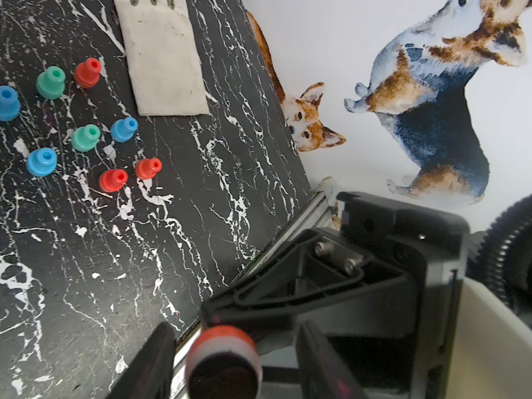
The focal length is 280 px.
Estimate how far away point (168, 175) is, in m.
0.416
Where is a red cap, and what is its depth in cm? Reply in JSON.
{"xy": [86, 73], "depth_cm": 33.1}
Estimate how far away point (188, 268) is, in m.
0.412
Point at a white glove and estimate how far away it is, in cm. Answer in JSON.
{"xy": [165, 71], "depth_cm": 43.5}
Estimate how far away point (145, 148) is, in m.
0.397
